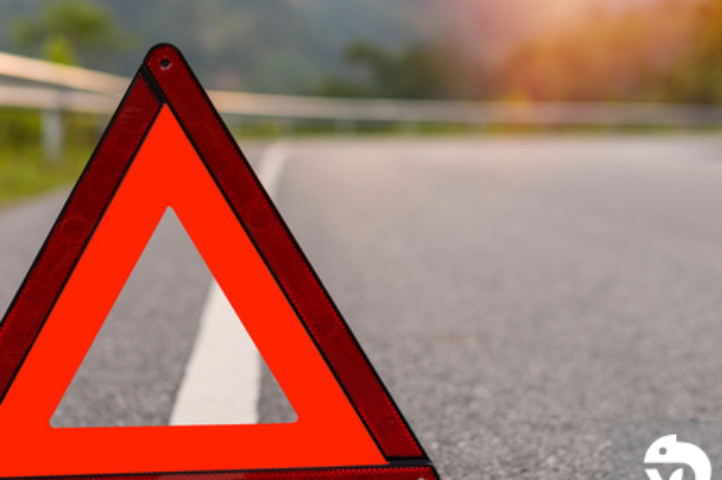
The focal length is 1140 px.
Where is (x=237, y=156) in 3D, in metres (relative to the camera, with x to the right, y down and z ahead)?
(-0.23, -0.16, 2.14)

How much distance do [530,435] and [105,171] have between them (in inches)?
50.9

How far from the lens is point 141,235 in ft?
7.07

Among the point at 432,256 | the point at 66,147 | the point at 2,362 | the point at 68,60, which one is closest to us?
the point at 2,362

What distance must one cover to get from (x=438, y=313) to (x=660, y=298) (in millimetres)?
1038

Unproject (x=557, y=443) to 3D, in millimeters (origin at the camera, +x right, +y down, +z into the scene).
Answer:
(473, 492, 2764)

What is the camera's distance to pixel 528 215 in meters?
8.51

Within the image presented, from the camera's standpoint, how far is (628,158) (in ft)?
55.7

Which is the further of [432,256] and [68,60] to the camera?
[68,60]

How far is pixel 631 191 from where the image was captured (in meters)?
10.6

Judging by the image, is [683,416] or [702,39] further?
[702,39]

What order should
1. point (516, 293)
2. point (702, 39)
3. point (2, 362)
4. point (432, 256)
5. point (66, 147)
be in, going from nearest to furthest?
1. point (2, 362)
2. point (516, 293)
3. point (432, 256)
4. point (66, 147)
5. point (702, 39)

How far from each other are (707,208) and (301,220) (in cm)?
323

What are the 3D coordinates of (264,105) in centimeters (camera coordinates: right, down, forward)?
(-240, -335, 2827)

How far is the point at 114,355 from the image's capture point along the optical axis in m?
3.61

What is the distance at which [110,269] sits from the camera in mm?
2148

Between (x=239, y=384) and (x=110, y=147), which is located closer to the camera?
(x=110, y=147)

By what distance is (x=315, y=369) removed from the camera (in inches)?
84.9

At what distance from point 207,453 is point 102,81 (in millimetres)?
13969

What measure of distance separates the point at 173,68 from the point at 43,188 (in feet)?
26.9

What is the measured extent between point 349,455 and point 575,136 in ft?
105

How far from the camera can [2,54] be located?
10.3 m

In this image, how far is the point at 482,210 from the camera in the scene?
8.87 m
